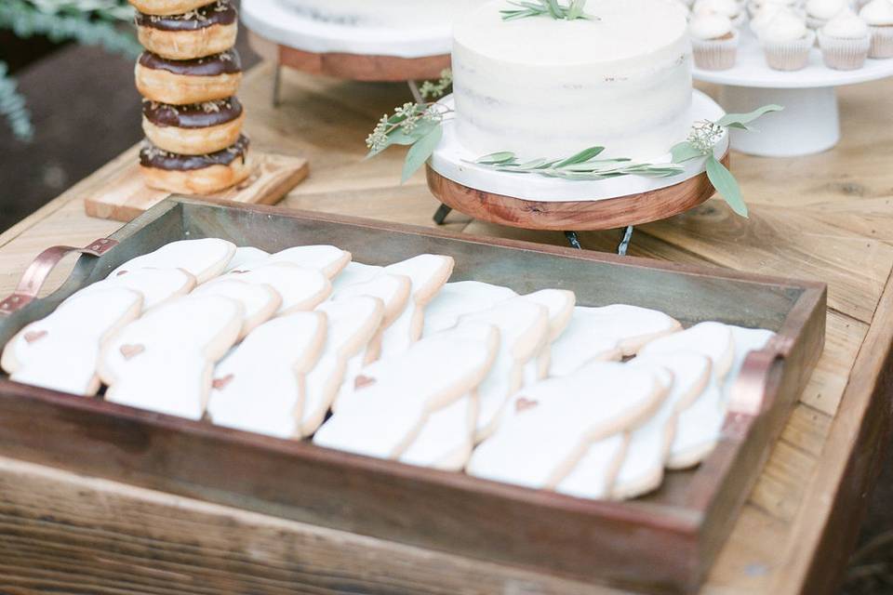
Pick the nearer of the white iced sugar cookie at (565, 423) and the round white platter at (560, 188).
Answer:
The white iced sugar cookie
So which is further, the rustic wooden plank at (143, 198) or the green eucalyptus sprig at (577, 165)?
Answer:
The rustic wooden plank
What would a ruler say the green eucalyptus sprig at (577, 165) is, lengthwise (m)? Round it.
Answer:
0.2 metres
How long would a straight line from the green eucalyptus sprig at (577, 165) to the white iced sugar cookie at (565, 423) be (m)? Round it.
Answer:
0.3 metres
